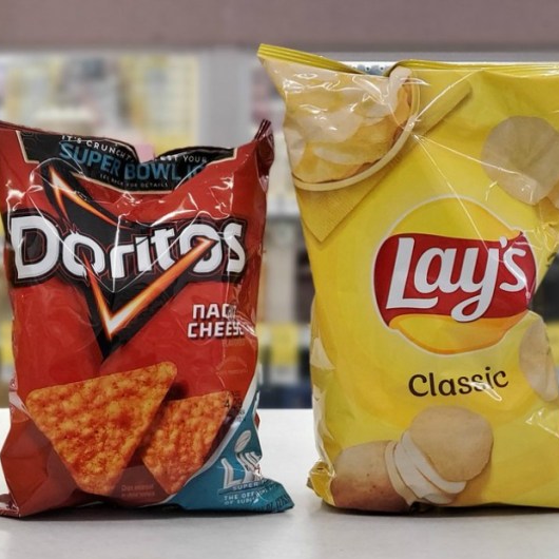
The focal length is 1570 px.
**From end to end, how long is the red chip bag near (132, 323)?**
roughly 25.9 cm

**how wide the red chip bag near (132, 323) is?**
roughly 17.1 cm

